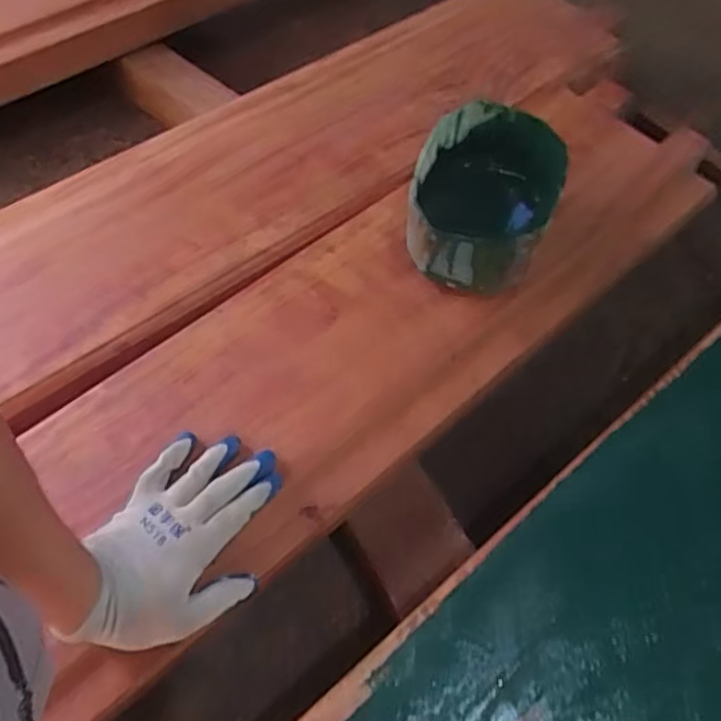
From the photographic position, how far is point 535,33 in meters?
0.936

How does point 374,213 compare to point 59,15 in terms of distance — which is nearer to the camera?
point 374,213

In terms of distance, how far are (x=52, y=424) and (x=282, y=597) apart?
27.4cm

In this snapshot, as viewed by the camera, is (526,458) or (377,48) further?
(377,48)

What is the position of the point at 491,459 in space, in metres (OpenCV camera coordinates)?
(0.159, 0.120, 0.784)

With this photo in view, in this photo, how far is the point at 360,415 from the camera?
59.5 centimetres

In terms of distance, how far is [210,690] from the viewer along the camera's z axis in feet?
1.968

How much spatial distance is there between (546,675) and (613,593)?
86mm

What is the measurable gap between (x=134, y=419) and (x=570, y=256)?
1.593 ft

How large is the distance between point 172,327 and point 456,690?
41.7 centimetres

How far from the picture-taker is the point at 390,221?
719mm

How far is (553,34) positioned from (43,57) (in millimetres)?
734

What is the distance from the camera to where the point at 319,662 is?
62.8 cm

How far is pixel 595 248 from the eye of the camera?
2.383 feet

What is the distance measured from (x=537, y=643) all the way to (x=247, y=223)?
19.80 inches

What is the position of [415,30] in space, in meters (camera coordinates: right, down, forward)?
(0.082, -0.485, 0.946)

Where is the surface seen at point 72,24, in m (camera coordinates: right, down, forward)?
(-0.409, -0.478, 0.916)

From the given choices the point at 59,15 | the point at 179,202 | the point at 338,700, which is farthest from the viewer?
the point at 59,15

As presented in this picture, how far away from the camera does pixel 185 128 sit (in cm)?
81.9

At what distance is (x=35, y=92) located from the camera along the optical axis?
36.41 inches

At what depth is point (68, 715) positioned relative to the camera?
1.574 feet

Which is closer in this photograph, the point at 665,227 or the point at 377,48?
the point at 665,227

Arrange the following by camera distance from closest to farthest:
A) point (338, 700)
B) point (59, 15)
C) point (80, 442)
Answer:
point (338, 700) < point (80, 442) < point (59, 15)
